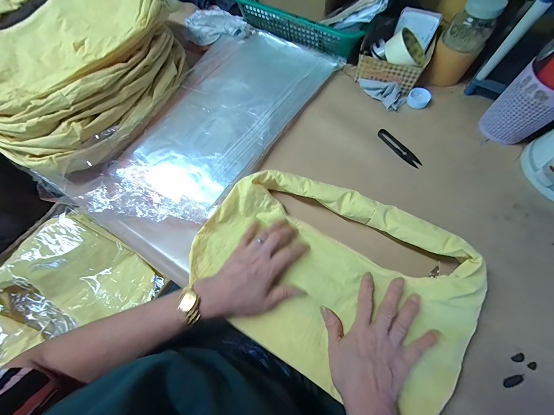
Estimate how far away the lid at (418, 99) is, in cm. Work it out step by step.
Endpoints: (406, 98), (431, 98)
Physical size ≈ 5.2 cm
Size in the image = 431 - 406 = 25 px
Focal length ≈ 230 px
Depth = focal length × physical size / size in the image = 230 × 5.2 / 25 = 47.8 cm
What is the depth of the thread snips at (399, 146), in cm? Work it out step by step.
Endpoints: (379, 130), (420, 165)
Physical size ≈ 10.4 cm
Size in the image = √((420 - 379)² + (165 - 130)²) = 54 px
Depth = focal length × physical size / size in the image = 230 × 10.4 / 54 = 44.3 cm
